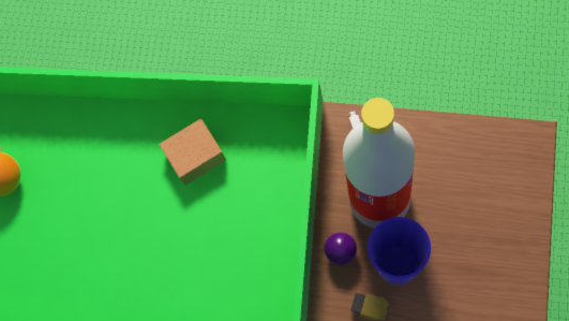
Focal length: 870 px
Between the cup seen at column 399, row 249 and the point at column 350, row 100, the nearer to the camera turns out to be the cup seen at column 399, row 249.
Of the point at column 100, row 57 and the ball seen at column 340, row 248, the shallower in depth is the ball seen at column 340, row 248.
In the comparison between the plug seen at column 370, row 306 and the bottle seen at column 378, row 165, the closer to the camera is the bottle.
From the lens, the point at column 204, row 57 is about 78.8 in away.
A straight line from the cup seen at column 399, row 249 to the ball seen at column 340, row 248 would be 3.1 in long.
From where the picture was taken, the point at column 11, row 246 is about 44.2 in away.
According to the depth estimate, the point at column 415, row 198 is 42.8 in from the camera.
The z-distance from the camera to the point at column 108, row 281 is 43.1 in.
